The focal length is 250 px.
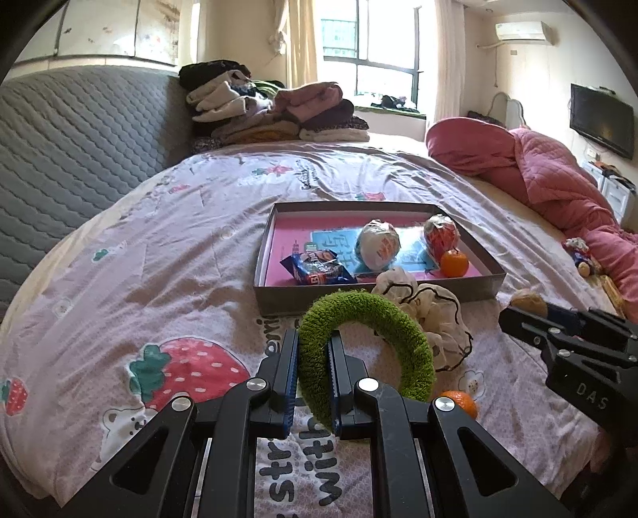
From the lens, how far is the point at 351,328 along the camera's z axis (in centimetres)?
22.8

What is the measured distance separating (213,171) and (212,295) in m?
0.553

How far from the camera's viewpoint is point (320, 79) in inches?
81.60

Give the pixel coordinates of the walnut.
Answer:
(527, 301)

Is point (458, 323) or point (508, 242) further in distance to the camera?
point (508, 242)

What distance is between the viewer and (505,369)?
17.4 centimetres

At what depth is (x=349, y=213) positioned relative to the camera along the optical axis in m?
0.422

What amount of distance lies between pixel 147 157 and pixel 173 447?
110.0cm

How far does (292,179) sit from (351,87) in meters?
3.210

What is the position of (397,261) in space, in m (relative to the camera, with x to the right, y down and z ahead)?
(0.109, -0.015, 0.314)

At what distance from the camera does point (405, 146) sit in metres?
1.087

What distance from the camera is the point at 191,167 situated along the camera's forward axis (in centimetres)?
72.6

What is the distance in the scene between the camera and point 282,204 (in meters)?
0.410

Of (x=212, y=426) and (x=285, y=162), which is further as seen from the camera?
(x=285, y=162)

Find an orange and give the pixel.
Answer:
(459, 400)

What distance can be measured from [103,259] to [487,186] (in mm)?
1090

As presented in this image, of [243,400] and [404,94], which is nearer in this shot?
[243,400]

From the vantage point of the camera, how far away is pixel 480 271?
28.6 cm

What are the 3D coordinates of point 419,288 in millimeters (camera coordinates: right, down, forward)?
(90, 13, 199)
